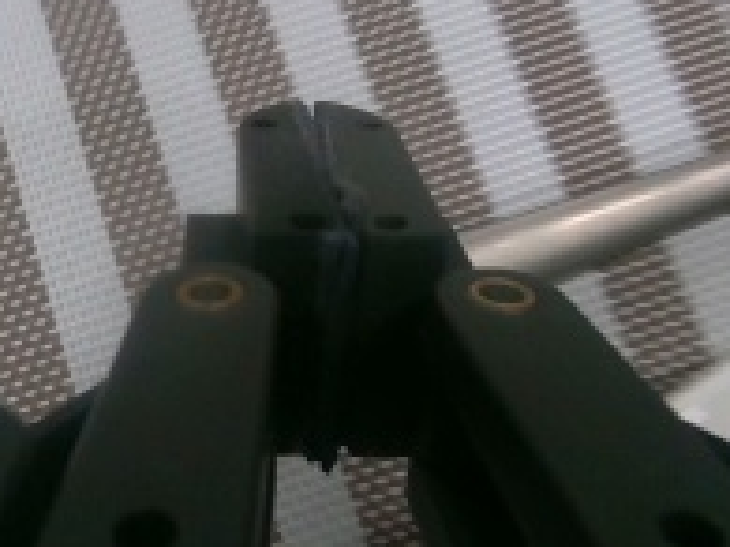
Looking through the camera, the spot at (615, 39) is about 5.3 inches away.
Looking through the camera, the spot at (91, 335) is about 4.6 inches away.
Looking through the camera, the spot at (95, 354) is about 4.6 inches away.
